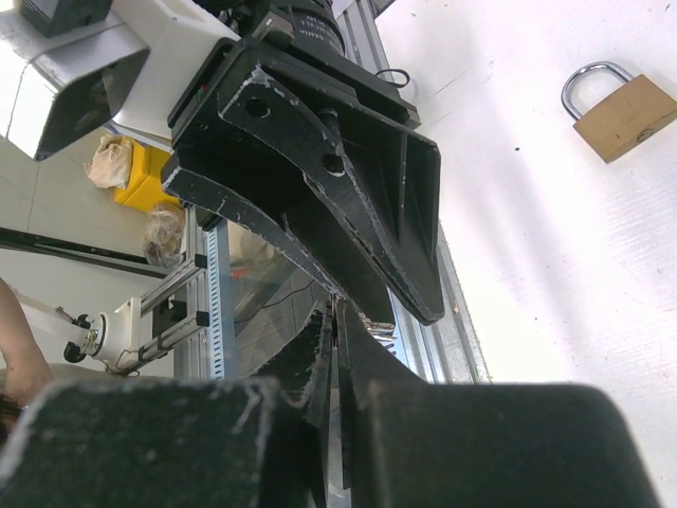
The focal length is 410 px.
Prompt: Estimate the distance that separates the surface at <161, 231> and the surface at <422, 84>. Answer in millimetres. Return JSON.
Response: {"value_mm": 2358}

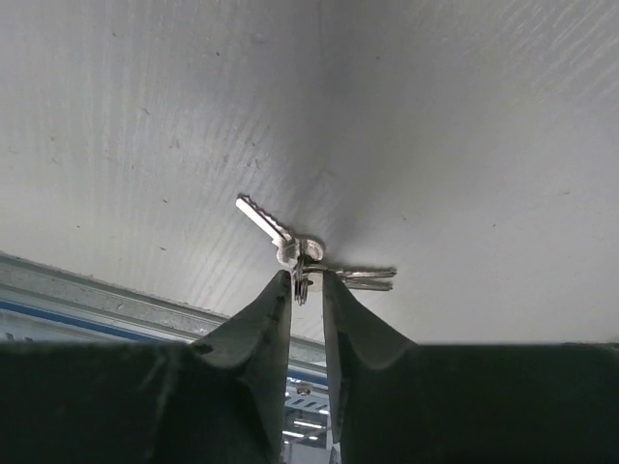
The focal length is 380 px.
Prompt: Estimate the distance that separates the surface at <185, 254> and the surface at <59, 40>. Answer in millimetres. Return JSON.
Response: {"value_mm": 88}

